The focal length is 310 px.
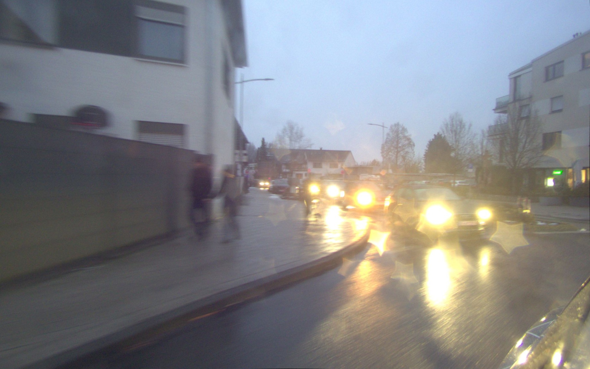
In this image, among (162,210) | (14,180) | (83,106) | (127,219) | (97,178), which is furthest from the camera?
(83,106)

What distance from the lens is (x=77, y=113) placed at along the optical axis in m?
8.16

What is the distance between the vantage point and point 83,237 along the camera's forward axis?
4.61m

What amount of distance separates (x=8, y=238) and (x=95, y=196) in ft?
4.27

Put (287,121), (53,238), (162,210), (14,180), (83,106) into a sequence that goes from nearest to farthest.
(14,180) < (53,238) < (162,210) < (83,106) < (287,121)

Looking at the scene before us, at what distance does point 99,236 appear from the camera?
16.1ft

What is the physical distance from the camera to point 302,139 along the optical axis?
2446 centimetres

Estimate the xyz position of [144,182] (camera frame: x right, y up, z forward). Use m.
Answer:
(-2.83, -0.03, 5.89)

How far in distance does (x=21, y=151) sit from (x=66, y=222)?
109 centimetres

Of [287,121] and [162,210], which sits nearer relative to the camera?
[162,210]

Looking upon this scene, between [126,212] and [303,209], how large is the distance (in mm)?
4852

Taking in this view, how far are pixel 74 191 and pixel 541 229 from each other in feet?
38.9

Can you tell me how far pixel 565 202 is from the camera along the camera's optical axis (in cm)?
1988

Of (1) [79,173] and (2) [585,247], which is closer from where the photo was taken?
(1) [79,173]

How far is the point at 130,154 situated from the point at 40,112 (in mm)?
4696

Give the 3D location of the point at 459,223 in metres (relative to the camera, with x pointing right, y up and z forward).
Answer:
(4.47, -1.08, 8.08)

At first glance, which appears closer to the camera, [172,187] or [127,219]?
[127,219]

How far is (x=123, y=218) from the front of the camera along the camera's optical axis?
17.7 ft

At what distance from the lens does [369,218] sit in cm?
1273

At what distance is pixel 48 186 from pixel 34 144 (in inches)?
21.3

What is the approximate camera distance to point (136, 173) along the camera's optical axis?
5.69 m

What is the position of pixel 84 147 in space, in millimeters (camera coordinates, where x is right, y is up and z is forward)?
(-3118, 486, 4596)

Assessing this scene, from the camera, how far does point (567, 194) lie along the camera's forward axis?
20324 millimetres
